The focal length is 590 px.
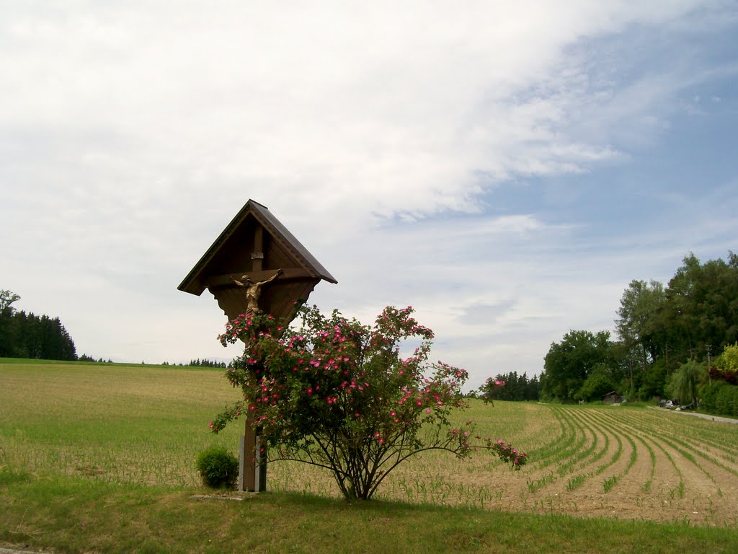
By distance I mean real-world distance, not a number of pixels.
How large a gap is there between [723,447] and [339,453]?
2076 cm

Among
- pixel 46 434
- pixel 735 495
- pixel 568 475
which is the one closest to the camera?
pixel 735 495

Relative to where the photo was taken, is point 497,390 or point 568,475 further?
point 568,475

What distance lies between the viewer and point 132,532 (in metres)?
7.54

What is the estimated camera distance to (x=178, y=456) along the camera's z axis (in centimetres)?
1770

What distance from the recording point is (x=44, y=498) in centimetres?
886

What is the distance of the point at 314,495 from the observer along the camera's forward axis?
9.66 metres

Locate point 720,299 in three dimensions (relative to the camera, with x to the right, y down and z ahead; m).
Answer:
(42.87, 2.77, 71.75)

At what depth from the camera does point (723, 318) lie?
232ft

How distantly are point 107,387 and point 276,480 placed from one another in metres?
41.5

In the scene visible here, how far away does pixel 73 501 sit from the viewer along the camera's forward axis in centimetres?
859

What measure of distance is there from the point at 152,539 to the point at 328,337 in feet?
11.3

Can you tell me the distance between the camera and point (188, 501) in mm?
8695

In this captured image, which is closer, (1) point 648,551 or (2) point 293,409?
(1) point 648,551

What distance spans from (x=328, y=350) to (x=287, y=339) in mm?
826

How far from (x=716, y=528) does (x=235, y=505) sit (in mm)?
6447

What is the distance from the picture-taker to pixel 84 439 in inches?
856

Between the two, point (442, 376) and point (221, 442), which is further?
point (221, 442)

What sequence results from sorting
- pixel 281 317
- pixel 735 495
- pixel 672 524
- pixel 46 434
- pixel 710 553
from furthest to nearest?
1. pixel 46 434
2. pixel 735 495
3. pixel 281 317
4. pixel 672 524
5. pixel 710 553

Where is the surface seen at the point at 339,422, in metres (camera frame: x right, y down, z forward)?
(-0.42, 2.10, 8.52)

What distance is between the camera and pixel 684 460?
19609 millimetres

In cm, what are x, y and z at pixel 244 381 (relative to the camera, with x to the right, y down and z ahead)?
(-195, 164, 924)

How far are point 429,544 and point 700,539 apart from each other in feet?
10.0
